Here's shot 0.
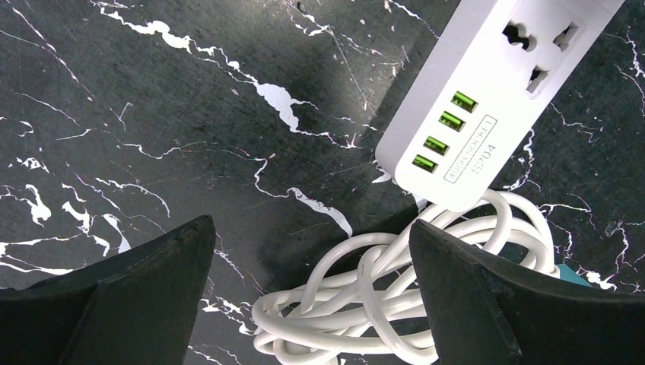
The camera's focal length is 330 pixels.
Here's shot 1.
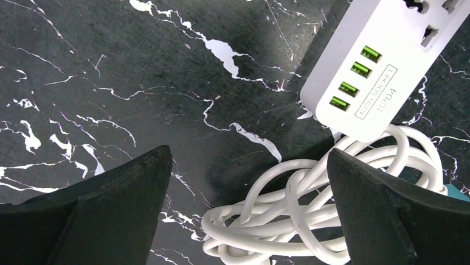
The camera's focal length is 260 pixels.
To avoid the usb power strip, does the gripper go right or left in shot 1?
Left
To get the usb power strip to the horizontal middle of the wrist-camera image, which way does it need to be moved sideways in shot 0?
Left
